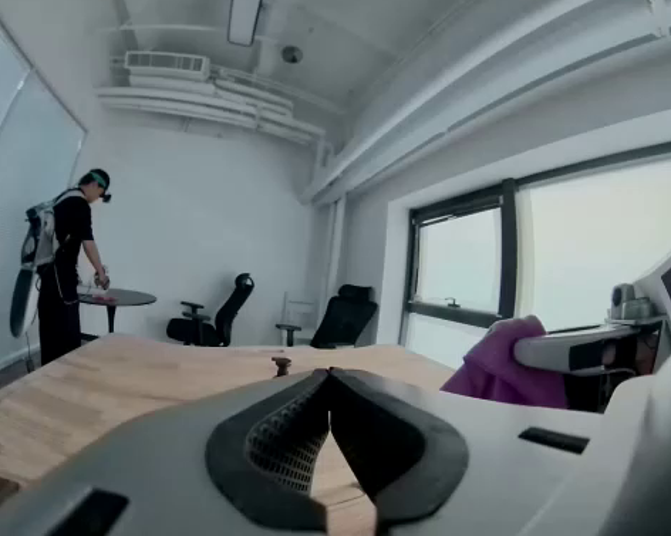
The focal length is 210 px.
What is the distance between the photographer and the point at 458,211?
1.492 m

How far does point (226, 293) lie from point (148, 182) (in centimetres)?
153.5

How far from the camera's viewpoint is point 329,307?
200.0cm

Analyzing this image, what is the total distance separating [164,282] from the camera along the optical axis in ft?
6.114

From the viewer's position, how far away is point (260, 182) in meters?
2.364

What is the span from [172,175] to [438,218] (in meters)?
2.729

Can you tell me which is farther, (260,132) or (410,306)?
(260,132)

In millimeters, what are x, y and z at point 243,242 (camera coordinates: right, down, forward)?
(-1026, -287, 2270)

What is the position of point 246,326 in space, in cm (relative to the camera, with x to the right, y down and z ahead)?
(-99.4, 66.3, 225.8)

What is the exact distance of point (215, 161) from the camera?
6.966 feet

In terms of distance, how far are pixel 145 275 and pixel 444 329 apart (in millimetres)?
2843

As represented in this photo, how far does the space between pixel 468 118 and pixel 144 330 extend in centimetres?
327.0

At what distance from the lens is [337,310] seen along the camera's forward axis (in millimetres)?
1930

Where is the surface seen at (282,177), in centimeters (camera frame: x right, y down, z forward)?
(-65.0, -112.9, 247.7)

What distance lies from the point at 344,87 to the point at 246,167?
4.945 feet

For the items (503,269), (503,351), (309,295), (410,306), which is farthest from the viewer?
(309,295)

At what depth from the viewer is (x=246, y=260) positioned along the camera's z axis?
7.485ft

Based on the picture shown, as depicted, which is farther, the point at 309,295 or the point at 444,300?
the point at 309,295

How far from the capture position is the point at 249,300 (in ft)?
7.498

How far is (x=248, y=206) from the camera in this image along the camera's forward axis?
229.7cm

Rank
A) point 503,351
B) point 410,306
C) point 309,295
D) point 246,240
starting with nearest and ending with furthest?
point 503,351, point 410,306, point 246,240, point 309,295

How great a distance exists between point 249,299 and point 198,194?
132.5 cm

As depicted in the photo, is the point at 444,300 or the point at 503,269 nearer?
the point at 503,269
